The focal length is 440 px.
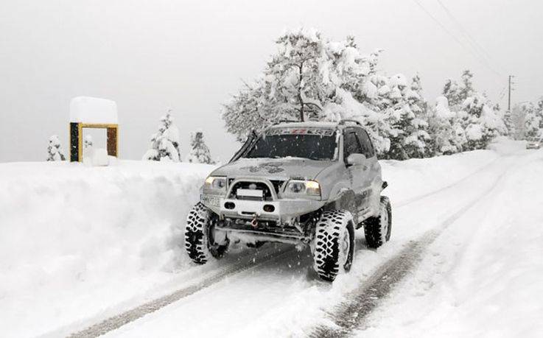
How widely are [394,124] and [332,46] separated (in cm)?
1935

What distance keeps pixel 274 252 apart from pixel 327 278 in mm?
1862

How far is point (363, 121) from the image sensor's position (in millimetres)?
22875

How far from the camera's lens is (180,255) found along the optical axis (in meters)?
6.43

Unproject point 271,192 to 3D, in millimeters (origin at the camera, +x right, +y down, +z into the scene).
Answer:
(0, 292, 5426)

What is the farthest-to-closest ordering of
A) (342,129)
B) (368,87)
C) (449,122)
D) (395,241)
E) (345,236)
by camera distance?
(449,122) → (368,87) → (395,241) → (342,129) → (345,236)

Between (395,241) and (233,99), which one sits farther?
(233,99)

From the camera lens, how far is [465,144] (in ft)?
200

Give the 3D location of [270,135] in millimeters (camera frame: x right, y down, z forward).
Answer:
(-24, -561, 7238)

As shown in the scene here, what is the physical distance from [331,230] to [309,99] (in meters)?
16.6

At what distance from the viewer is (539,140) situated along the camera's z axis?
7512 centimetres

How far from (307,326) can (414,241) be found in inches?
186

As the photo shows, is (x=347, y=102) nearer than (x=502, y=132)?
Yes

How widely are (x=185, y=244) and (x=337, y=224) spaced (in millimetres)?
2167

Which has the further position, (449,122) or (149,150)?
(449,122)

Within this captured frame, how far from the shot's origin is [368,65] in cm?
2500

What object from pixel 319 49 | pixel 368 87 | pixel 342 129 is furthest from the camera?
pixel 368 87

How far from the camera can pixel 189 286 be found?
547 centimetres

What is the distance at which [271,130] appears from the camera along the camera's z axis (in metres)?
7.32

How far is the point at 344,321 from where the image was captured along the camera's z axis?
448 cm

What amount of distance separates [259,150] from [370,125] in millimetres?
18576

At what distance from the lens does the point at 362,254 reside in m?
7.32

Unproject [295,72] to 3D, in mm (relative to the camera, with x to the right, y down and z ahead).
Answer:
(1139, -4522, 20500)
